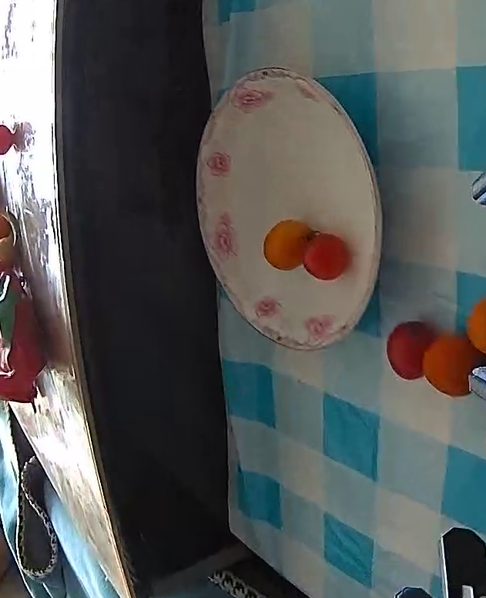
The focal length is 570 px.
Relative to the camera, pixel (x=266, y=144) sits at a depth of 380 mm.
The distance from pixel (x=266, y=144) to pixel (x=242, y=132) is 22 mm.
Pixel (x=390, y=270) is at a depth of 333 mm.
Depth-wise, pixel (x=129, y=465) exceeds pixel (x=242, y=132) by 78 mm.
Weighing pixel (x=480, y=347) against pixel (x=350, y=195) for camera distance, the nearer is pixel (x=480, y=347).
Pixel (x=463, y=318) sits 295 mm from the camera.
